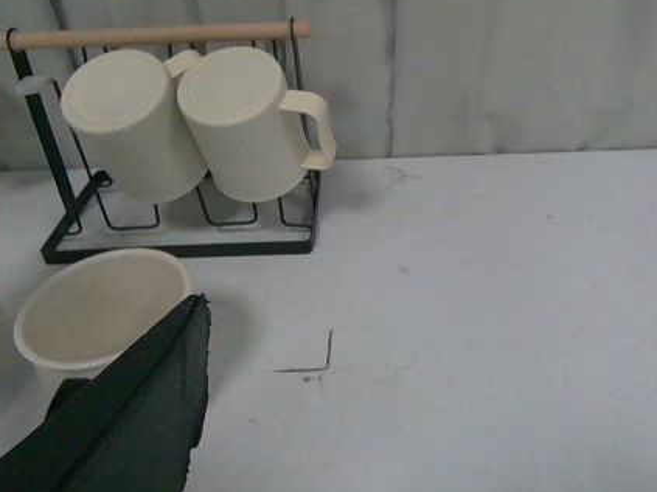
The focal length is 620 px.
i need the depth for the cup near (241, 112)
417 mm
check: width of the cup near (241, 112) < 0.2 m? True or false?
true
